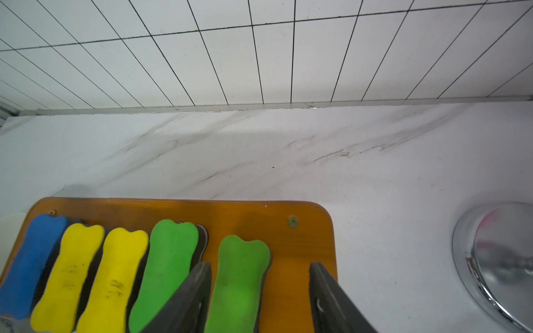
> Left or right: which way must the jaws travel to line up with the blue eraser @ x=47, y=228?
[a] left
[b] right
a
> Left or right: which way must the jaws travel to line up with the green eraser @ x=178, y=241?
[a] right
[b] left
b
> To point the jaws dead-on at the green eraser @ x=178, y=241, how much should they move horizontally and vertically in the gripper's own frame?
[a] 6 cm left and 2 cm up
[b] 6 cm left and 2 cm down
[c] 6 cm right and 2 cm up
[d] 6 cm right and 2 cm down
b
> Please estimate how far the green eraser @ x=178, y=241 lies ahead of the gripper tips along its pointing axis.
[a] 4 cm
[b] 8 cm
a
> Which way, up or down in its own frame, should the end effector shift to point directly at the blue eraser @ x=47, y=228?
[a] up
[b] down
b
